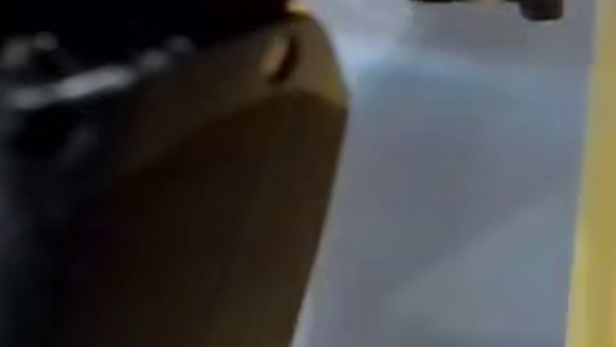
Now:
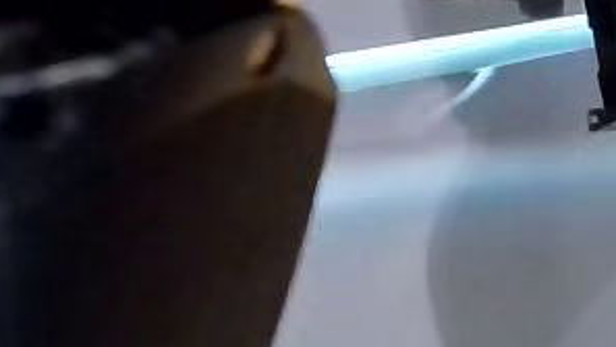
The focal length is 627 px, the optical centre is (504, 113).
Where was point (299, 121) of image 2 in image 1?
on the gripper
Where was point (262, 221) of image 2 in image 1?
on the gripper
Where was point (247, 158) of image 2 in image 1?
on the gripper
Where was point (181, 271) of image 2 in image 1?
on the gripper
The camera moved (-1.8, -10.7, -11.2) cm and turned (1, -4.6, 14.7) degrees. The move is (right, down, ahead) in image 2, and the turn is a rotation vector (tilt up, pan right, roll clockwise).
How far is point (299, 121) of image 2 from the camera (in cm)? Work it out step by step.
In image 1: it moves with the camera, so can't triangulate
Depth by eye ≈ 6.6 cm
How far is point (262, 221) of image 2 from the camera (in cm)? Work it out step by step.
In image 1: it moves with the camera, so can't triangulate
Depth by eye ≈ 6.6 cm
